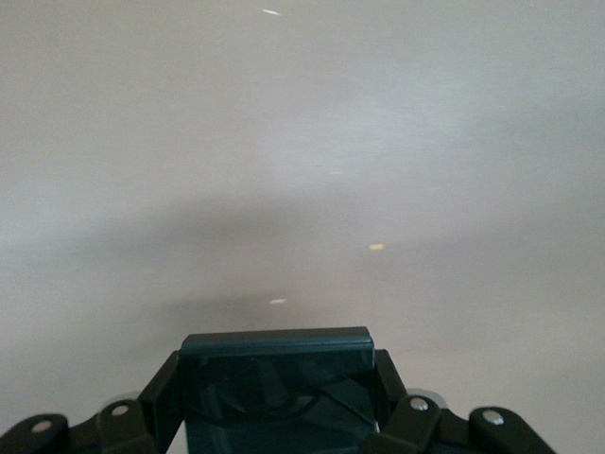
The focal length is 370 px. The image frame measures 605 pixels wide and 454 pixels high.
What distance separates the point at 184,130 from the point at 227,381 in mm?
185

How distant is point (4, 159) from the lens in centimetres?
25.7

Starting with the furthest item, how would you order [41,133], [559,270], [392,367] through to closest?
[559,270] → [41,133] → [392,367]

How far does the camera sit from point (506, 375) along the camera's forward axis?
0.949 feet

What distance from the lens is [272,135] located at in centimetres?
25.9

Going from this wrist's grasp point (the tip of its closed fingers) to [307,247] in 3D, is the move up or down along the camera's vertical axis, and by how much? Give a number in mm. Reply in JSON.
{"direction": "up", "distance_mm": 46}

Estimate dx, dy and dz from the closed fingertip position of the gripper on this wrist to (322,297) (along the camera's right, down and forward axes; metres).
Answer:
(0.024, -0.008, 0.113)

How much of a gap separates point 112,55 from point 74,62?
27 mm

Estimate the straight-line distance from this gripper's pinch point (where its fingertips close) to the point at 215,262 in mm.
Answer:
126

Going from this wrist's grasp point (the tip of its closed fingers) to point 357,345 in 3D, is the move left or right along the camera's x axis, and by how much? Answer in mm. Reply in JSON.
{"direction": "right", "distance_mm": 30}

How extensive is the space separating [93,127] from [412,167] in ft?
0.750

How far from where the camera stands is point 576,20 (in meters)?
0.252

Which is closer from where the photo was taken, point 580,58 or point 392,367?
point 392,367

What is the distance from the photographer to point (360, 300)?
0.911 ft

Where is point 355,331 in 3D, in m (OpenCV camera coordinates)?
(0.020, 0.040, 0.141)

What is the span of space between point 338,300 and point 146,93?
203mm

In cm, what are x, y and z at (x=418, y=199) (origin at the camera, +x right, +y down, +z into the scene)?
(8.3, -2.2, 26.8)

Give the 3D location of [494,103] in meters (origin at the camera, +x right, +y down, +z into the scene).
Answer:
(0.136, -0.089, 0.259)

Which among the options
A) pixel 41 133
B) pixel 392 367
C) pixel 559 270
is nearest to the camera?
pixel 392 367

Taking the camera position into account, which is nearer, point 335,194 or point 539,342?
point 335,194

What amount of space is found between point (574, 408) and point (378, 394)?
26.3 centimetres

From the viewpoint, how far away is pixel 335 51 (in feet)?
0.826

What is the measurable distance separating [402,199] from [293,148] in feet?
0.285

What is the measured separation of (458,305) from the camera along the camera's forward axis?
11.03 inches

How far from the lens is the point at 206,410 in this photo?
0.134 meters

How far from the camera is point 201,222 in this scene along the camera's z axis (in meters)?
0.266

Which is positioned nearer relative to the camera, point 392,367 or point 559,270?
point 392,367
